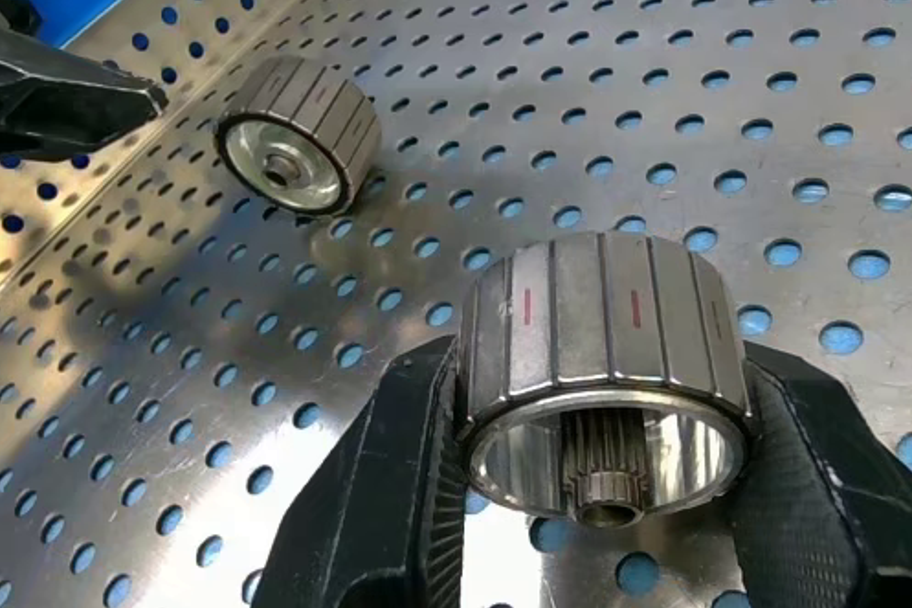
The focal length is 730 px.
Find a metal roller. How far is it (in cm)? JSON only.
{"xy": [621, 447], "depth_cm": 9.4}
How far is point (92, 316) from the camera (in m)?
0.235
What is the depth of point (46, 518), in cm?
18.2
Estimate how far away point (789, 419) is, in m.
0.076
